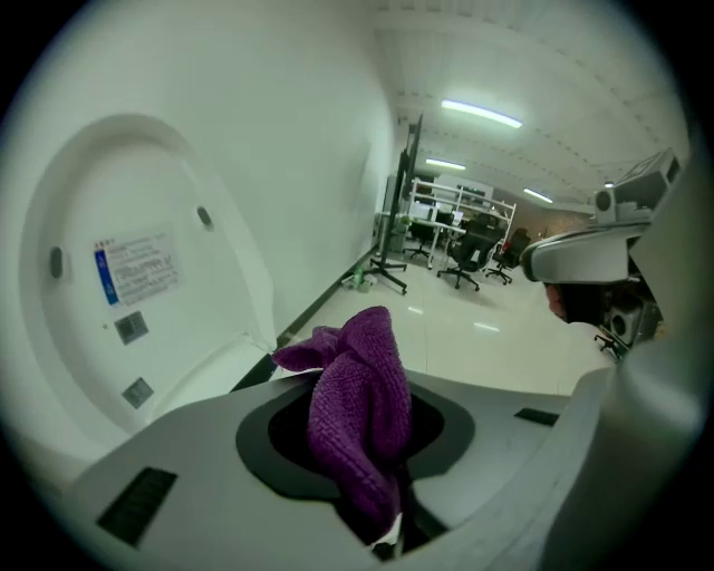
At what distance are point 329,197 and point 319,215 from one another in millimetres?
177

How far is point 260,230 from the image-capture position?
61.1 centimetres

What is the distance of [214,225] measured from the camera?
0.26 meters

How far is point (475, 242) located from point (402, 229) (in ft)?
3.12

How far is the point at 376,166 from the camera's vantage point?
1954 mm

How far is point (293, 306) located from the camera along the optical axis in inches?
39.27

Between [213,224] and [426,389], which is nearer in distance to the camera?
[426,389]

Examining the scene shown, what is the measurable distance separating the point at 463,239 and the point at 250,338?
2306mm

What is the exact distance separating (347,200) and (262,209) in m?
0.96

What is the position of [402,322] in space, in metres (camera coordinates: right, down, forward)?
(0.380, 0.333, 1.383)

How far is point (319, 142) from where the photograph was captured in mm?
782

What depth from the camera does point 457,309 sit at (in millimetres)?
1647

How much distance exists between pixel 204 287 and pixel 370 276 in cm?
173.0

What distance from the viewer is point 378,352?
3.02 inches

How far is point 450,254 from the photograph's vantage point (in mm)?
2153

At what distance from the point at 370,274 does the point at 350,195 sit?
2.935 ft

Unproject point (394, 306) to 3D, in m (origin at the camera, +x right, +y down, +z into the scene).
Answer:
(0.357, 0.217, 1.594)

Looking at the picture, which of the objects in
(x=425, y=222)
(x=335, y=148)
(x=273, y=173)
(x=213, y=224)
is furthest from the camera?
(x=425, y=222)

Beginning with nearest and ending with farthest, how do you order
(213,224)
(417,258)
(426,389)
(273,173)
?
(426,389)
(213,224)
(273,173)
(417,258)

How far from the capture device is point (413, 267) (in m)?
2.57

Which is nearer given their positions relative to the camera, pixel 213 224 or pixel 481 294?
pixel 213 224

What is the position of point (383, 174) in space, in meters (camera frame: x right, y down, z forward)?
(0.409, -1.732, 2.381)

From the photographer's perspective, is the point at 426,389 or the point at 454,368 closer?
the point at 426,389
